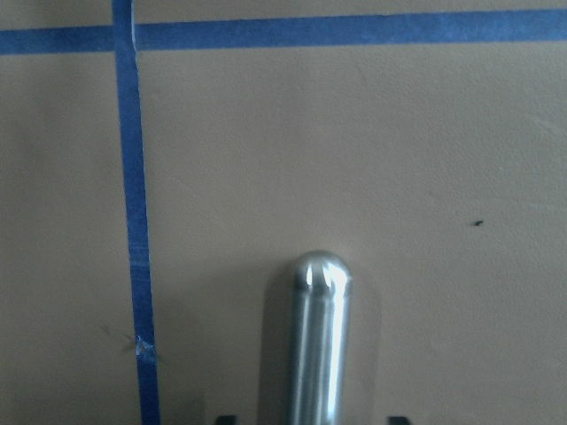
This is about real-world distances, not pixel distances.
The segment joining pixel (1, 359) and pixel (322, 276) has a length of 0.171 metres.
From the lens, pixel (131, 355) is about 0.191 metres away.
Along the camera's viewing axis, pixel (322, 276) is 0.157 metres out.
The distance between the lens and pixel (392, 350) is 0.167 metres.
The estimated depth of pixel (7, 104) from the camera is 0.176 metres.
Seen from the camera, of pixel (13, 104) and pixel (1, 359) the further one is pixel (1, 359).
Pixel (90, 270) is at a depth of 0.186 metres.
